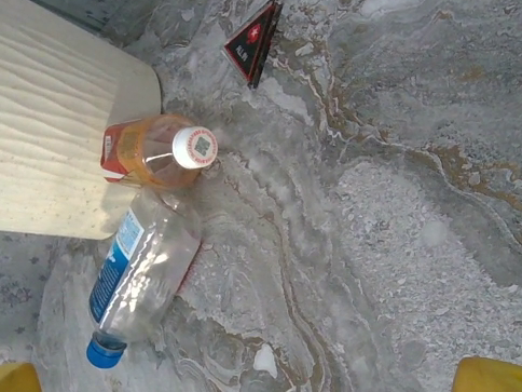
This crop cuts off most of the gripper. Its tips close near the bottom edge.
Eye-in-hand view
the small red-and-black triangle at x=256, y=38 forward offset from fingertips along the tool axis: 27.4 centimetres.
